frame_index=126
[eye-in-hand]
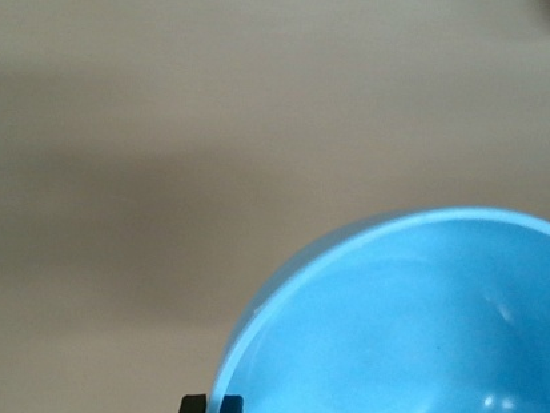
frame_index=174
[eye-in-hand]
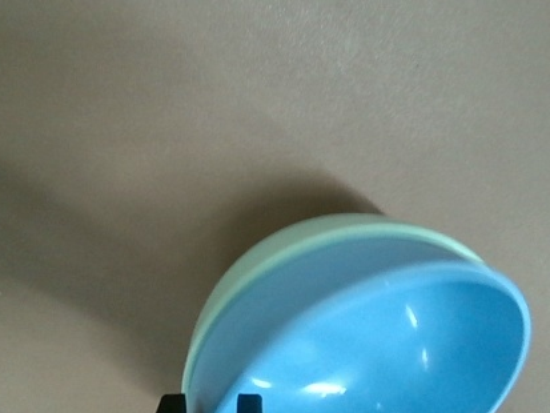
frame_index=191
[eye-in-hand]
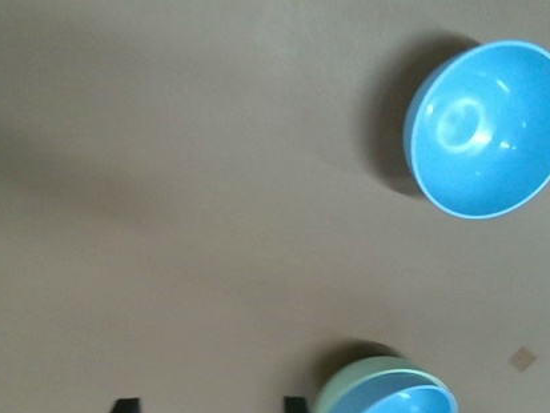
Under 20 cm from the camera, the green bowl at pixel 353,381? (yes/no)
No

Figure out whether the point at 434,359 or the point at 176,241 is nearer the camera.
The point at 176,241

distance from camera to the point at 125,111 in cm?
38.5 cm

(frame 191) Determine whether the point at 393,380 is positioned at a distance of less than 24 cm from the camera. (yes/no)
No

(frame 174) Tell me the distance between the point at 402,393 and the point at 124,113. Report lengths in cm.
17.5 cm

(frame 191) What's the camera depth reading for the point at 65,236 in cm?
40.6 cm

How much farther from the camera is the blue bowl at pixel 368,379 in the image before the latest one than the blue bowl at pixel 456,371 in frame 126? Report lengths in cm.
5.7 cm

